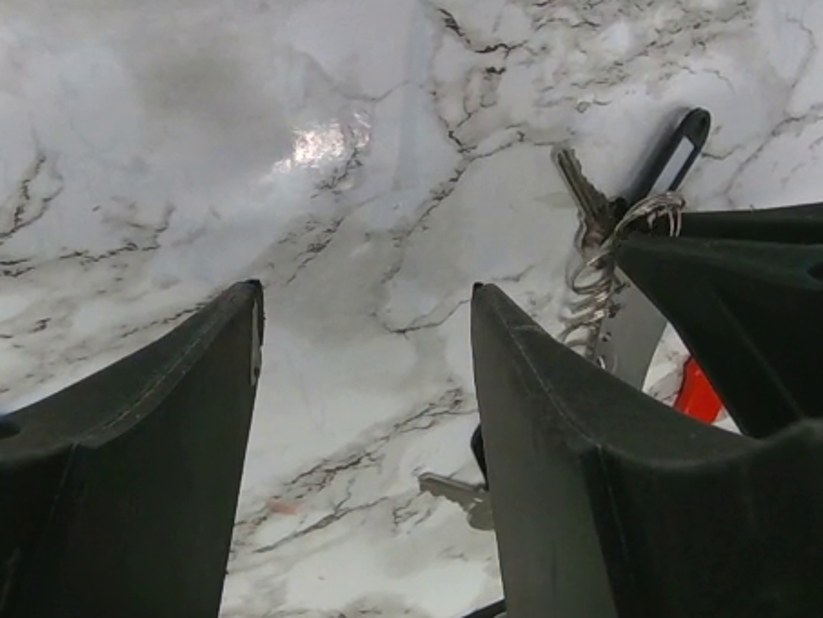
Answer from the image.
Please report the left/right offset of the key at 469,495 from the gripper. 3.5 centimetres right.
Give the along-axis distance from the fingertip plane to the key at 469,495. About 0.9 centimetres.
